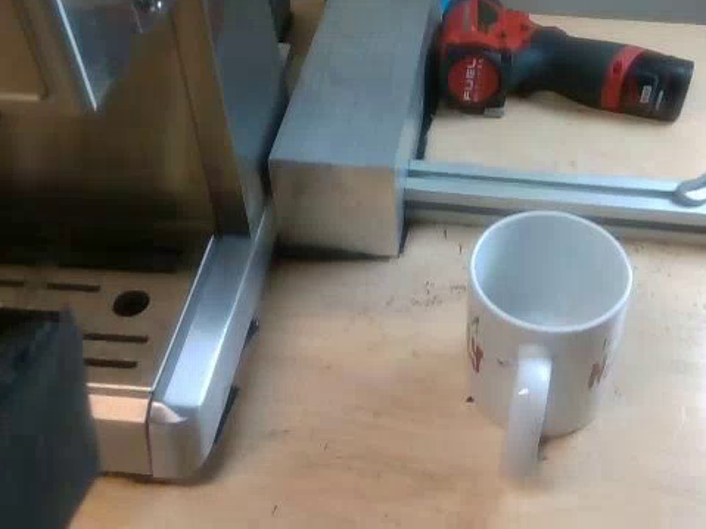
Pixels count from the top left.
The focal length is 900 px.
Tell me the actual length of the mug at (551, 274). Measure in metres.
It's 0.121m long.

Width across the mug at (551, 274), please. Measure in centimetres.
Somewhere near 7.5cm.

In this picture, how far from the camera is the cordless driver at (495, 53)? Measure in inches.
Its depth is about 26.1in.

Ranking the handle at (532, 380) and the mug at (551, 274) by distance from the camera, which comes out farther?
The mug is the farther one.

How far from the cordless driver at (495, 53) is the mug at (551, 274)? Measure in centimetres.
approx 21.9cm

